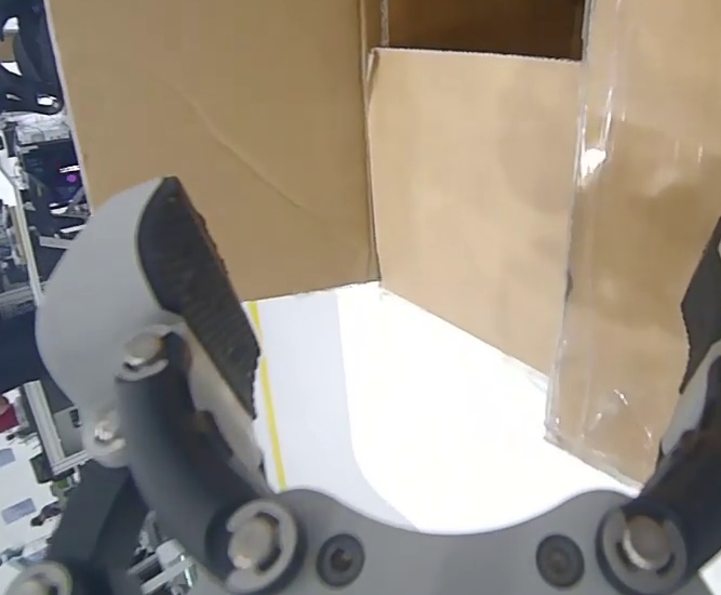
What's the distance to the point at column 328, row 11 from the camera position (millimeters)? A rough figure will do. 196mm
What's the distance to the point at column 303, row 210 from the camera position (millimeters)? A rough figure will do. 227mm
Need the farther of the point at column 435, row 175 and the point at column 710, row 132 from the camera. the point at column 435, row 175
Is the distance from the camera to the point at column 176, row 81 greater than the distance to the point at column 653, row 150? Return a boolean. true
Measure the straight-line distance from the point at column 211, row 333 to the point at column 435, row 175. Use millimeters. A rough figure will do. 126mm
